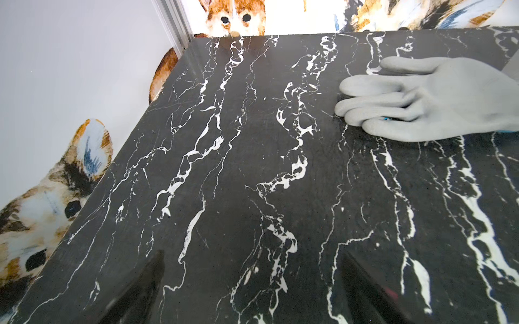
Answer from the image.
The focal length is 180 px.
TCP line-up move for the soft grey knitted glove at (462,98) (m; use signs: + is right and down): [0.208, -0.057]
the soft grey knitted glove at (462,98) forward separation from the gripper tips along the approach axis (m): 0.124
